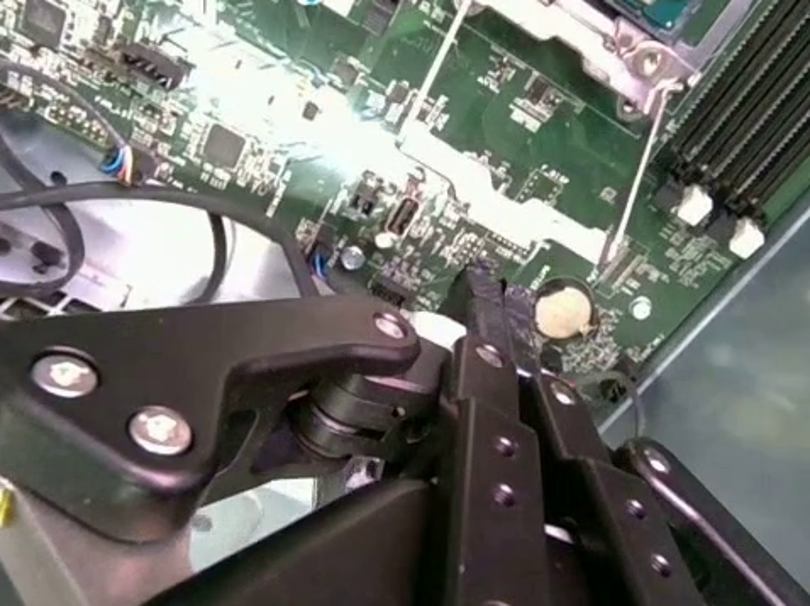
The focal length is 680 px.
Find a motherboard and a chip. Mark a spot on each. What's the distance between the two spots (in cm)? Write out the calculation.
Motherboard: at (600, 129), depth ~ 20.1 cm
Chip: at (39, 19), depth ~ 19.0 cm
Difference across the image ~ 16.5 cm
Depth difference = 20.1 - 19.0 = 1.1 cm
Total distance = sqrt(difference across the image**2 + depth difference**2) = sqrt(16.5**2 + 1.1**2) = 16.5 cm
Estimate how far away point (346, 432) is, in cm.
10.9
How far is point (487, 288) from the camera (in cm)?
15.7
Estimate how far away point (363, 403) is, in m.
0.108
